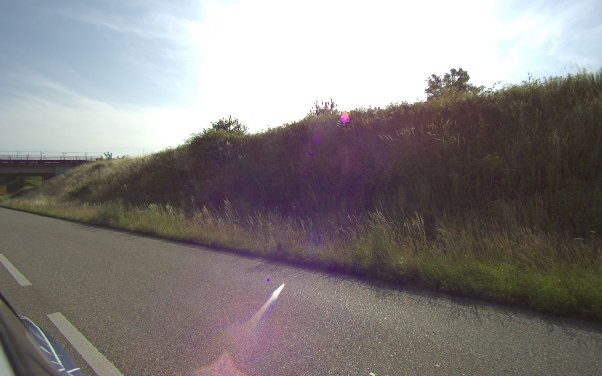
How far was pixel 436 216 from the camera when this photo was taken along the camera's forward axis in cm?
875

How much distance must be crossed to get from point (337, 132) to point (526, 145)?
7.80 metres

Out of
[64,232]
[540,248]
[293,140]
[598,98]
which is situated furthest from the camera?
[293,140]

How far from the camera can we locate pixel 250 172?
1725cm

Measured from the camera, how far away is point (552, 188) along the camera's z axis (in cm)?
790

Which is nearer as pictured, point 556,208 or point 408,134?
point 556,208

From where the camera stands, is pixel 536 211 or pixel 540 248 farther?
pixel 536 211

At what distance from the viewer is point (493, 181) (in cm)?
877

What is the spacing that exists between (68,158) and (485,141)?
217 ft

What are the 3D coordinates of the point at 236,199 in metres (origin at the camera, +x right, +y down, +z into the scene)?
(-2.97, 0.61, 15.49)

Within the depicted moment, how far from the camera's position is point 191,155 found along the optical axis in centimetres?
2293

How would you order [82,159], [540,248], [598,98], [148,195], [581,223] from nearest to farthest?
[540,248] < [581,223] < [598,98] < [148,195] < [82,159]

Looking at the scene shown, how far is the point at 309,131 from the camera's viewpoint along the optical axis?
57.9ft

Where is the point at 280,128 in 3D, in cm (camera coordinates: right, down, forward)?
(-105, -380, 2094)

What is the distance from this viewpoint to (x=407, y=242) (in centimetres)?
787

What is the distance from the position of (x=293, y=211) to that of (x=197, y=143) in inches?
629

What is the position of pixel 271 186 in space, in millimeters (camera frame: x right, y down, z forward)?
(-1172, -2, 14725)

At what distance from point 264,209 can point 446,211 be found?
7.06 metres

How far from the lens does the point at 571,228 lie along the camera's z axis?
6687 millimetres

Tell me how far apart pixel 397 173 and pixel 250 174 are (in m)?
8.87

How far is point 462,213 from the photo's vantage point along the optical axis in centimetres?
826

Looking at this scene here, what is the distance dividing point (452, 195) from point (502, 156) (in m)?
2.06

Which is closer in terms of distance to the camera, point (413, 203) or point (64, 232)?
point (413, 203)
